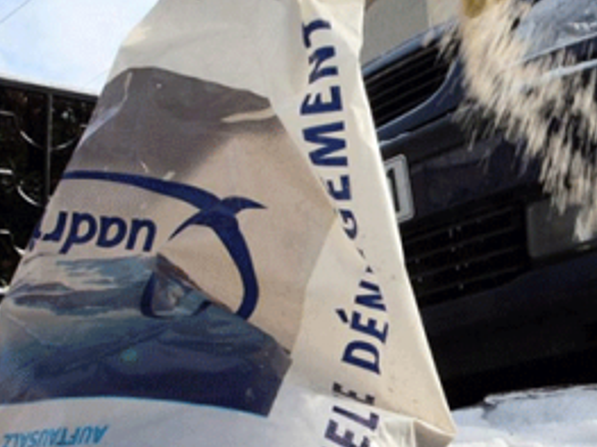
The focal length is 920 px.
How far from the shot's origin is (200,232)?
86cm

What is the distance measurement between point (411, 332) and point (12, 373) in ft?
1.22

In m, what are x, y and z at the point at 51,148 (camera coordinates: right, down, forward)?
(-0.92, -0.28, 3.59)

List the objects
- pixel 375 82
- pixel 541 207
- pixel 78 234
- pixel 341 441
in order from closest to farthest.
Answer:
1. pixel 341 441
2. pixel 78 234
3. pixel 541 207
4. pixel 375 82

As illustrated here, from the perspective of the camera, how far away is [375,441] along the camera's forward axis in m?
0.79

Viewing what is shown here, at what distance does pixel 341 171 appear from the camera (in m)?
0.86

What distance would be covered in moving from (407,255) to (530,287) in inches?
12.0

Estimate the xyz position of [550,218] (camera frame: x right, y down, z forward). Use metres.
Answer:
(0.47, -0.01, 1.70)

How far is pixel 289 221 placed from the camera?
2.79 ft

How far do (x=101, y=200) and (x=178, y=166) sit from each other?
84mm

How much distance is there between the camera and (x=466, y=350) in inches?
74.7

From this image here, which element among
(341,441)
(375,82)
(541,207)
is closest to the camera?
(341,441)

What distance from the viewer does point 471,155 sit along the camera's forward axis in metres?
1.81

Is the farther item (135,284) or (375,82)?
(375,82)

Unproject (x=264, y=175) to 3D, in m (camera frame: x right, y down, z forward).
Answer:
(-0.03, -0.04, 0.87)

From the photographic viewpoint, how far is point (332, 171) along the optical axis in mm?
857

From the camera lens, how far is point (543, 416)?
1762 mm

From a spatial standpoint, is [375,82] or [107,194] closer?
[107,194]

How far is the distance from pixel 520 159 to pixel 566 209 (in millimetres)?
131

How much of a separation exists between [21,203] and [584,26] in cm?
235

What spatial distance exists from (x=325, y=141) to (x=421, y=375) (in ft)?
0.77

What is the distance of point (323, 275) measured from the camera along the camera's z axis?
0.83 meters
